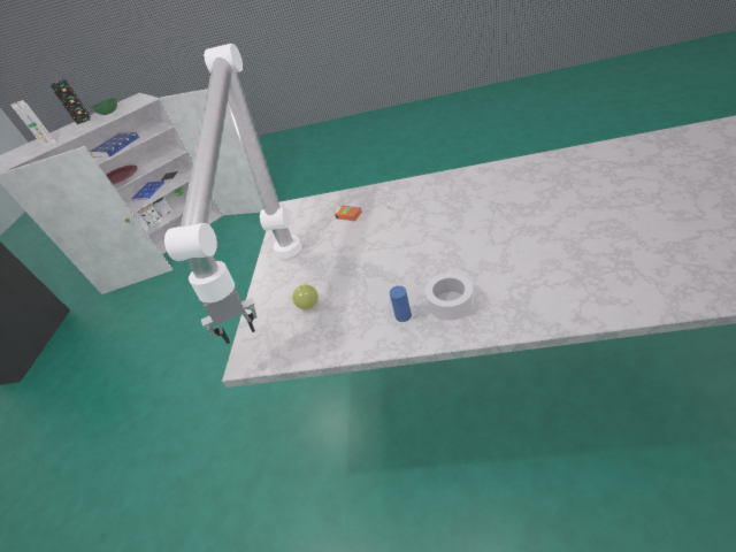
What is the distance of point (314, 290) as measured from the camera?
1091mm

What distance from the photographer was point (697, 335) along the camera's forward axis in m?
1.48

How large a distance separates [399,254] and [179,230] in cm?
60.7

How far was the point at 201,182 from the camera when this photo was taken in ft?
2.73

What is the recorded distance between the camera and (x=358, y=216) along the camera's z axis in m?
1.37

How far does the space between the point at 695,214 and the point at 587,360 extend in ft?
2.07

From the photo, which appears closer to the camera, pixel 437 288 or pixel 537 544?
pixel 437 288

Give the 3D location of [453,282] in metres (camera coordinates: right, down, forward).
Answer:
(0.208, 0.015, 1.025)

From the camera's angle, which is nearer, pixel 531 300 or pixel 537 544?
pixel 531 300

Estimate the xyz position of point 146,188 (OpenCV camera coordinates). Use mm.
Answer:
(-1358, -540, 2585)

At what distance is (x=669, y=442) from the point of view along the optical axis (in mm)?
1252

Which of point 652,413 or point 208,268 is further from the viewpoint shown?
point 652,413

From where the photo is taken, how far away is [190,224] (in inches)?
30.83

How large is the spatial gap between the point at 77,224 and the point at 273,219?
1.54 metres

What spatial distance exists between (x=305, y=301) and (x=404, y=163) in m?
1.95

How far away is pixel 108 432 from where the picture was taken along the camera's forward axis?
1.71 meters

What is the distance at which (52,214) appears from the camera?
82.26 inches
